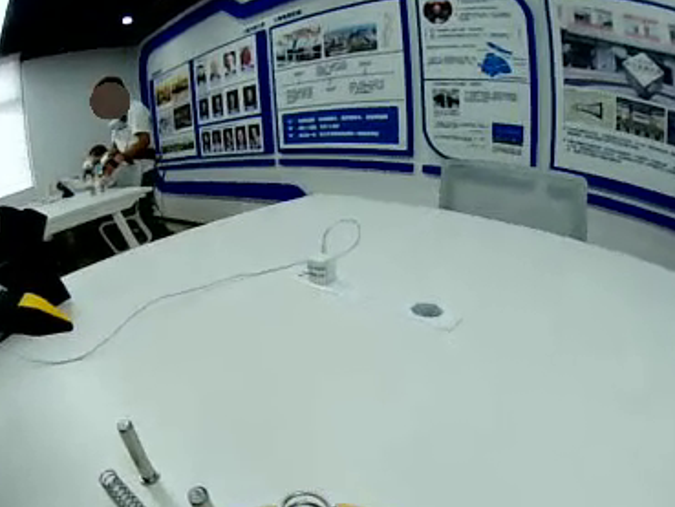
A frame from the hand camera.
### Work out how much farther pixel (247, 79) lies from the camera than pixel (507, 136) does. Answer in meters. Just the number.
1.09

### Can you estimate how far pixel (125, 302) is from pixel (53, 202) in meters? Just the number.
2.84

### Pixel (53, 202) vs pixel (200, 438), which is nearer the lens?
pixel (200, 438)

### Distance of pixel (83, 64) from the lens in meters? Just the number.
3.52

